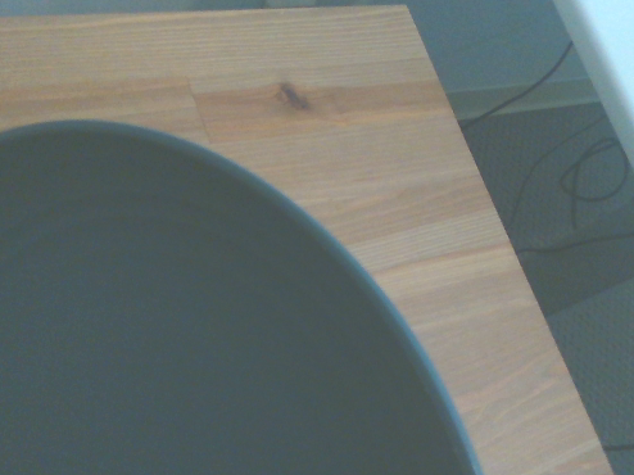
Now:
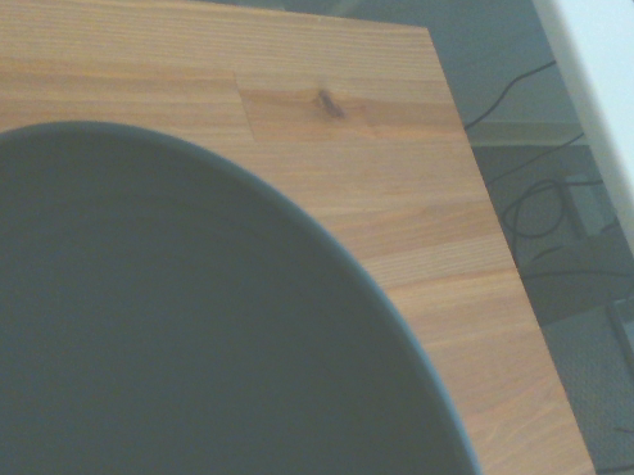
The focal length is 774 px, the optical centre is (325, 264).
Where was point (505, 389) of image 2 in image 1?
[494, 369]
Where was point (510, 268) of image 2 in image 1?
[502, 244]
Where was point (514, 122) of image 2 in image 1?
[589, 79]
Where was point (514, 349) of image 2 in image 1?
[505, 327]
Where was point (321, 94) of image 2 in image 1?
[284, 88]
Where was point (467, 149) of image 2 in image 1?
[453, 125]
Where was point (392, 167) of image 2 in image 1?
[364, 153]
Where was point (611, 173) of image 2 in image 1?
[627, 132]
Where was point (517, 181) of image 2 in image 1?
[600, 141]
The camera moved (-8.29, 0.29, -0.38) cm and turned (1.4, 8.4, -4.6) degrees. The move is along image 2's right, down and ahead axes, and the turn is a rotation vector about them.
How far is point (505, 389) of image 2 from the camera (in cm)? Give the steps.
In image 1: (494, 369)
Lens distortion: small
Corrected for the turn = (494, 369) rotated by (-1.4, -8.4, 4.6) degrees = (369, 395)
Disparity in x = 369 - 505 = -136 px
Pixels from centre = 369 - 325 = 44 px
Depth = (focal length × move right - pixels from centre × move ahead) / disparity = (774 × (-8.29) - 44 × (-0.38)) / (-136) = (-6416.46 - (-16.72)) / (-136) = -6399.74 / (-136) = 47.1 cm
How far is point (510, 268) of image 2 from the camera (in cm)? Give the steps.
In image 1: (502, 244)
Lens distortion: small
Corrected for the turn = (502, 244) rotated by (-1.4, -8.4, 4.6) degrees = (386, 273)
Disparity in x = 386 - 510 = -124 px
Pixels from centre = 386 - 325 = 61 px
Depth = (focal length × move right - pixels from centre × move ahead) / disparity = (774 × (-8.29) - 61 × (-0.38)) / (-124) = (-6416.46 - (-23.18)) / (-124) = -6393.28 / (-124) = 51.6 cm
